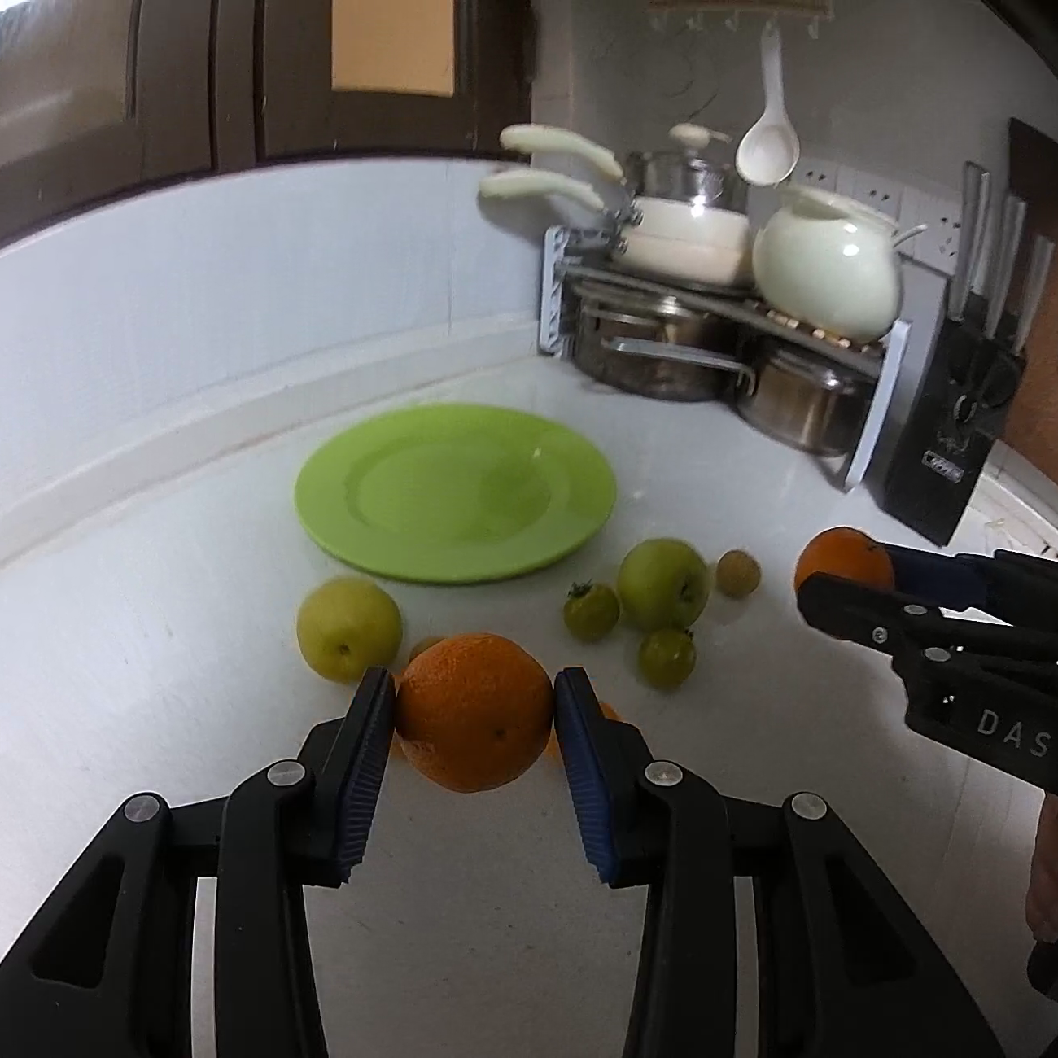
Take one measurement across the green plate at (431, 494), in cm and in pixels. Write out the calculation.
Actual size ≈ 21.5 cm
Opposite edges: (295, 493), (615, 493)
Apparent size = 615 − 295 = 320 px
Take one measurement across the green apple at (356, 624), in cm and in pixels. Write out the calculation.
Actual size ≈ 4.8 cm
Opposite edges: (300, 651), (396, 605)
Apparent size = √((396 − 300)² + (651 − 605)²) = 106 px
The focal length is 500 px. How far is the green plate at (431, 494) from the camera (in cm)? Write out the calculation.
Distance from the camera = focal length × actual size ÷ apparent size = 500 × 21.5 ÷ 320 = 33.6 cm
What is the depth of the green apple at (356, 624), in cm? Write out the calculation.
Distance from the camera = focal length × actual size ÷ apparent size = 500 × 4.8 ÷ 106 = 22.6 cm
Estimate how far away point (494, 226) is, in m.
0.470
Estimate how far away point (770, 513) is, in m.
0.343
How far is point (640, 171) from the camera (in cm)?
39.5
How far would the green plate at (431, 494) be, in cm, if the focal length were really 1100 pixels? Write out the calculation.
Distance from the camera = focal length × actual size ÷ apparent size = 1100 × 21.5 ÷ 320 = 73.9 cm
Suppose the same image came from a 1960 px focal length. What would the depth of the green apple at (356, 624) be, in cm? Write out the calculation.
Distance from the camera = focal length × actual size ÷ apparent size = 1960 × 4.8 ÷ 106 = 88.8 cm
